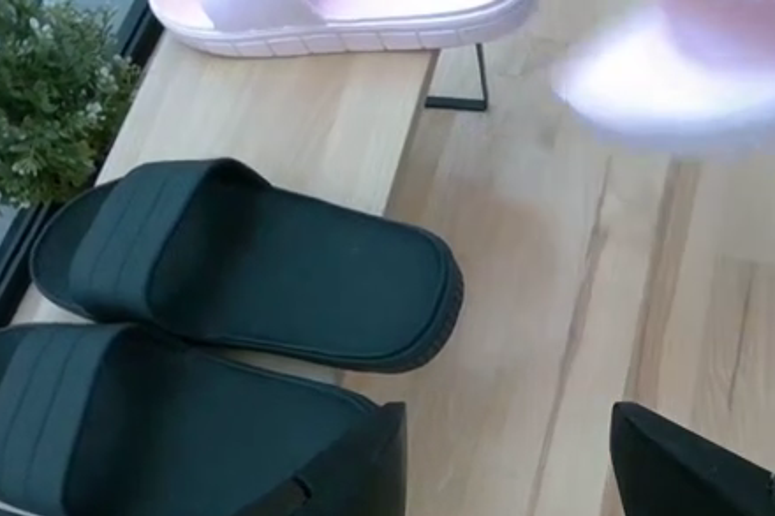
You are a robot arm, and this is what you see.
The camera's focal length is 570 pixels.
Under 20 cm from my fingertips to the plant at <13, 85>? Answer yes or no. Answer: no
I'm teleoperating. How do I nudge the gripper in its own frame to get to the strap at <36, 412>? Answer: 19.3 cm left; 6.5 cm down; 11.9 cm forward
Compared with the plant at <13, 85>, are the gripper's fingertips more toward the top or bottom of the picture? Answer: bottom
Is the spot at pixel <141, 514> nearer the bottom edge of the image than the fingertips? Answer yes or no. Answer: yes
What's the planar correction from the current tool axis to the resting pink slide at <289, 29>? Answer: 11.3 cm left; 10.6 cm up
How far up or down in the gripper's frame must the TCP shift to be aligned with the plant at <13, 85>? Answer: 7.5 cm up
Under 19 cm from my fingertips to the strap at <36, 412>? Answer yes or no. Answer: no
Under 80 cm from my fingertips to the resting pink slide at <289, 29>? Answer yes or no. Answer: yes
